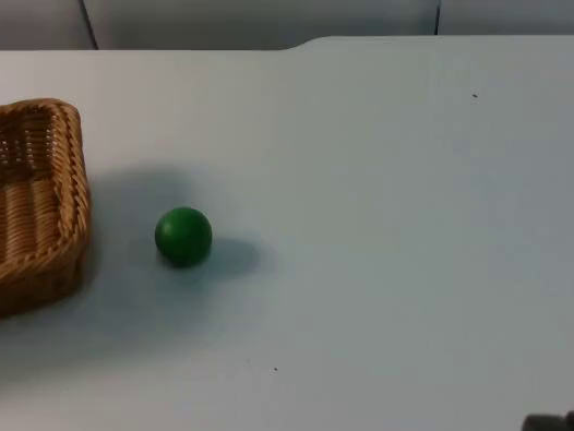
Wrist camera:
* **the ball physical width (millimetres):** 43
* **line length the basket at <25, 184> to the ball at <183, 229> (millimetres):** 177
* **proximity winner the basket vs the ball:** ball
